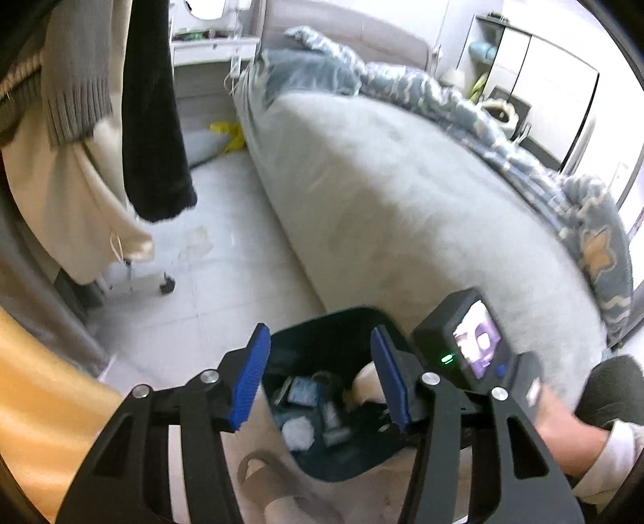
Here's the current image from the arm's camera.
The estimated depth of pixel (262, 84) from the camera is 81cm.
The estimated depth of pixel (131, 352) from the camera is 47cm.
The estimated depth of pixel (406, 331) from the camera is 34cm.
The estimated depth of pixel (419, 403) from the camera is 7cm.
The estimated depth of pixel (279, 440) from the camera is 44cm.
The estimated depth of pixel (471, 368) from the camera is 13cm.
